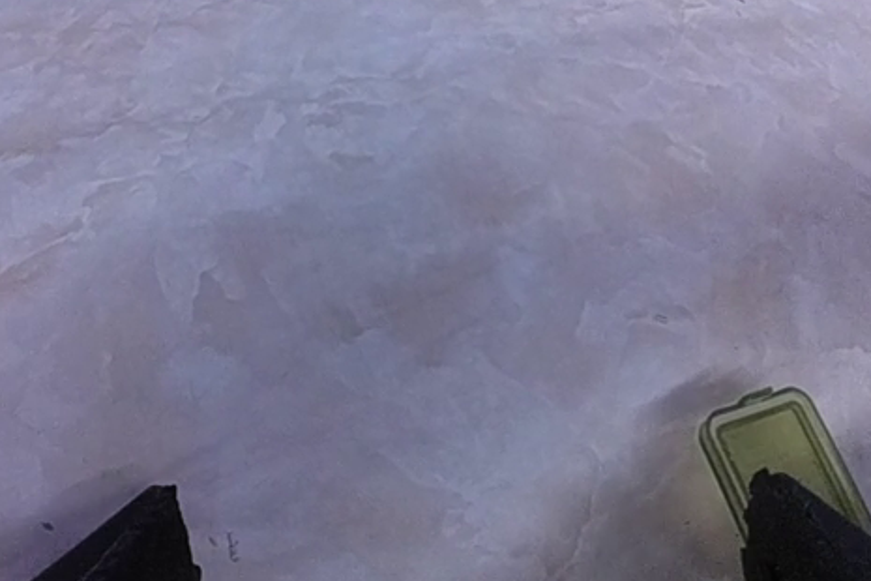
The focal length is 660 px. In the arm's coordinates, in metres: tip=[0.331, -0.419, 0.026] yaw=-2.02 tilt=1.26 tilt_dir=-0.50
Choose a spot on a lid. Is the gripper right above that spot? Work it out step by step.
Lid: pixel (776, 432)
Going straight down, the gripper lands at: (448, 557)
Offset right in the image ≈ 0.061 m
Offset up in the image ≈ 0.017 m
Image right, in the arm's axes = (cos(yaw), sin(yaw)) = (cos(-2.02), sin(-2.02)) = (-0.434, -0.901)
Image up, in the arm's axes = (-sin(yaw), cos(yaw)) = (0.901, -0.434)
Move = offset right · image right + offset up · image up = 0.061 · (-0.434, -0.901) + 0.017 · (0.901, -0.434) = (-0.011, -0.062) m
Goal = tip + move = (0.331, -0.419) + (-0.011, -0.062) = (0.320, -0.481) m
Length of the move = √((-0.011)² + (-0.062)²) = 0.063 m
Lined up (within 0.02 m)? 0.063 ≥ 0.02, so no
